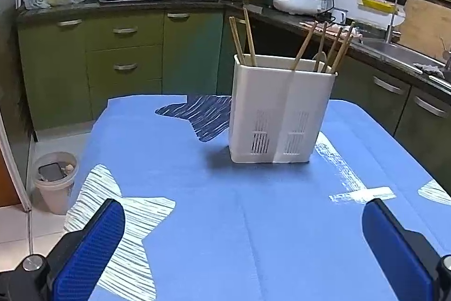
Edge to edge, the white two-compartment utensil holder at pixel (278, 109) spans 14.1 cm.
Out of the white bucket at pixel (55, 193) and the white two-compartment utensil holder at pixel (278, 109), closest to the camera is the white two-compartment utensil holder.
